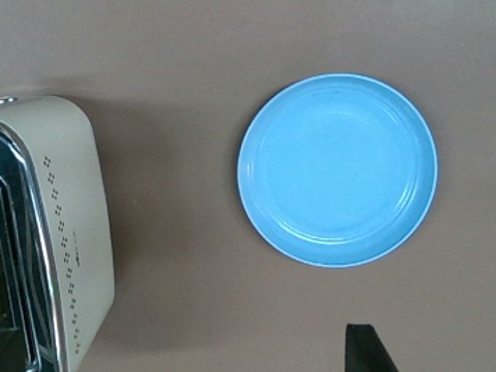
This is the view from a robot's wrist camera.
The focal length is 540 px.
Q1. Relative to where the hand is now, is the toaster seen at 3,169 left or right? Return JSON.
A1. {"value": "left"}

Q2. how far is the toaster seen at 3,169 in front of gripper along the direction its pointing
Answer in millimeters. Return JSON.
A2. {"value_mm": 222}

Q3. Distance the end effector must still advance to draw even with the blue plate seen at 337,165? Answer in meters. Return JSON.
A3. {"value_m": 0.389}

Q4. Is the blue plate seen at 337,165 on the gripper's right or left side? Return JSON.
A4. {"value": "right"}

